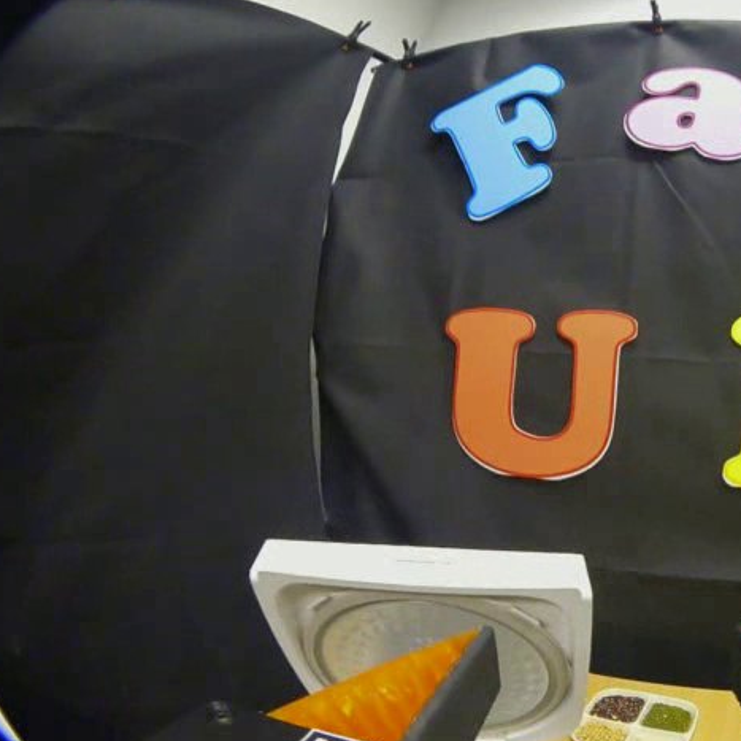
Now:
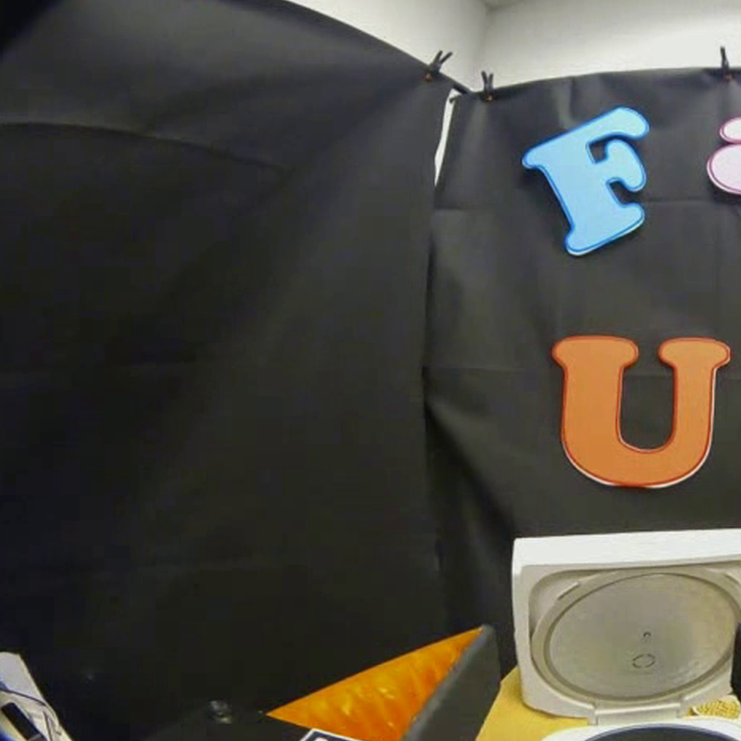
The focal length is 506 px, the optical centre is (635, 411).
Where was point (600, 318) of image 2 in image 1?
[498, 288]
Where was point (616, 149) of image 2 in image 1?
[527, 108]
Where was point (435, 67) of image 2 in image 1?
[353, 37]
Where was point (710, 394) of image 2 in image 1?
[614, 374]
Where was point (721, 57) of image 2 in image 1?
[651, 10]
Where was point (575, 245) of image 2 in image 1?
[476, 210]
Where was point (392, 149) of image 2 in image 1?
[298, 121]
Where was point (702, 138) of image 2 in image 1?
[623, 93]
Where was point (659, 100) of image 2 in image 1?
[581, 56]
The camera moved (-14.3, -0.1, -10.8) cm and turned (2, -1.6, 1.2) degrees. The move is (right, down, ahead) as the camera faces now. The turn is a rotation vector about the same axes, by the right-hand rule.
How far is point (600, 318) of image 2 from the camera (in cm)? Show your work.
In image 1: (498, 288)
Lens distortion: too large to triangulate
Estimated depth ~ 91.2 cm
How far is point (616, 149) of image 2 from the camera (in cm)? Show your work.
In image 1: (527, 108)
Lens distortion: too large to triangulate
Estimated depth ~ 87.9 cm
